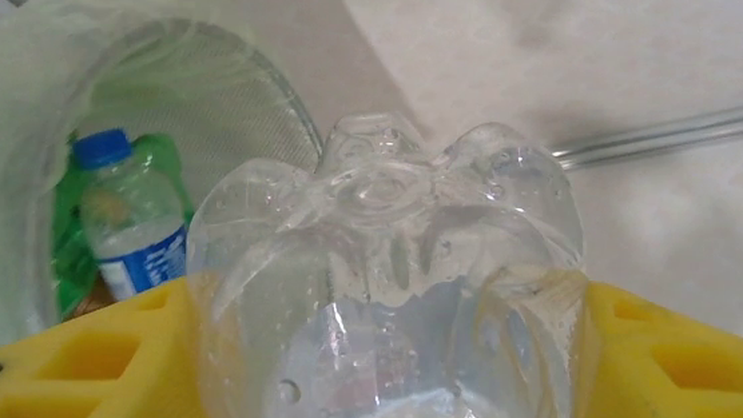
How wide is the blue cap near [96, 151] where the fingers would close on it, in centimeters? around 1.9 cm
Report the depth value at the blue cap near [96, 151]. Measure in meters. around 0.314 m
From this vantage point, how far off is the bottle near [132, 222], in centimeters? around 32.1 cm
